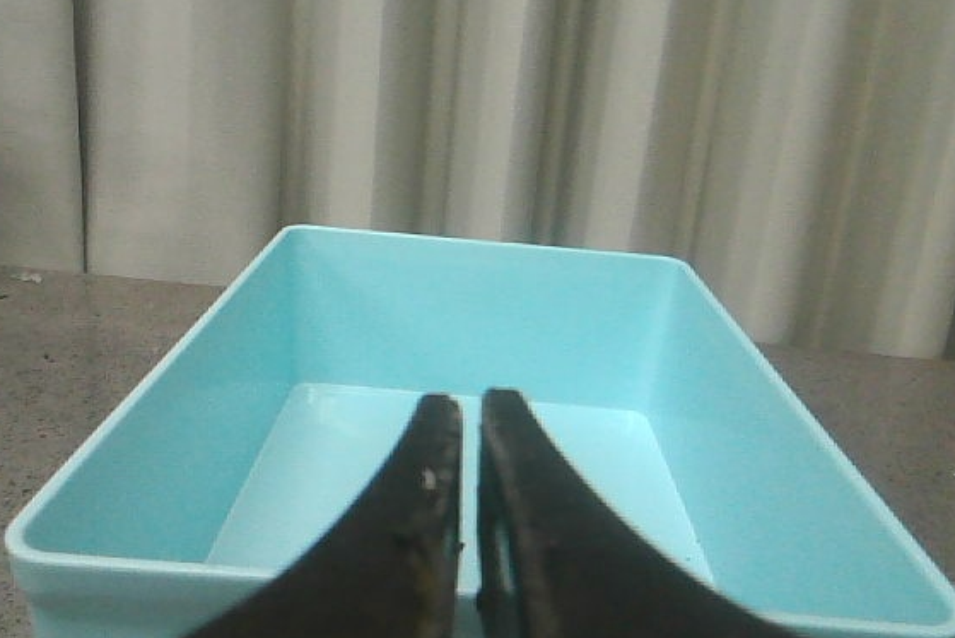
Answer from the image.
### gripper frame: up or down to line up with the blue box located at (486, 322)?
The gripper should go down.

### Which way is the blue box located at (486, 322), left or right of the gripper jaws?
Right, no doubt.

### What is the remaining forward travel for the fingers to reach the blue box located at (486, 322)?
36.1 centimeters along the approach axis.

